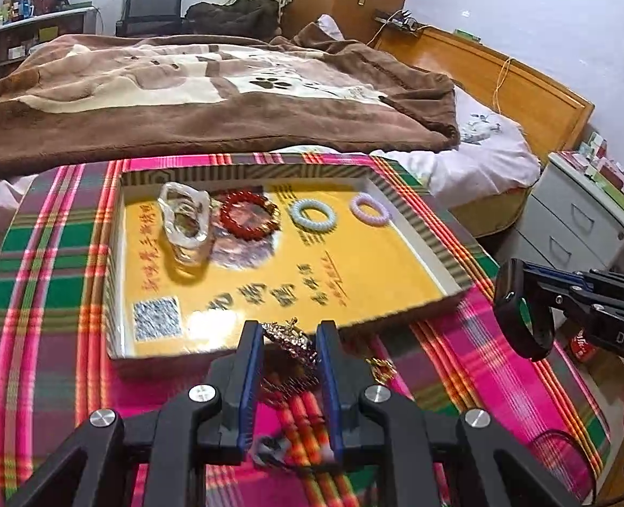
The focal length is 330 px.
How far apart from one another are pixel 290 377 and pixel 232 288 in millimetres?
92

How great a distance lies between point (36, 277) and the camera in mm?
225

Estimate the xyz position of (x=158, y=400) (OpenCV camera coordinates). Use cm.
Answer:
(-10.3, 10.2, 19.2)

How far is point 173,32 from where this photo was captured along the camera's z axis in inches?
71.35

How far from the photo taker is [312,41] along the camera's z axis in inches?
64.78

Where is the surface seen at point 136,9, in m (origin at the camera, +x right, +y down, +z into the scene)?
(-1.222, -1.742, 1.628)

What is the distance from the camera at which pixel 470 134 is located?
3.398 ft

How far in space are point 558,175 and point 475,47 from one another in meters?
0.95

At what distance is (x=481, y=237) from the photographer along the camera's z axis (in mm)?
1053

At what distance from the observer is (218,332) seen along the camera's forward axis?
243mm

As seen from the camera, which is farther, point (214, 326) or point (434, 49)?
point (434, 49)

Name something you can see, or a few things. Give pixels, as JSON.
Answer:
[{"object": "white nightstand", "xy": [580, 218]}, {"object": "yellow-bottomed tray", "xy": [424, 218]}, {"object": "clear bangle", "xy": [185, 218]}, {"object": "band", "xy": [518, 325]}, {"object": "silver chain necklace", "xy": [287, 335]}, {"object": "red bead bracelet", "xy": [248, 215]}]

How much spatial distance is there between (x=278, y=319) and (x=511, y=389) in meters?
0.24

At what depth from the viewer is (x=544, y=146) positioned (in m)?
1.12

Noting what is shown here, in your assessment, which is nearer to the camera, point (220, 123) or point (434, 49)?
point (220, 123)

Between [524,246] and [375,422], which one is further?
[524,246]

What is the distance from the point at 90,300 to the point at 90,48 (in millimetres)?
1584

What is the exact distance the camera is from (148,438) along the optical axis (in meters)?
0.06
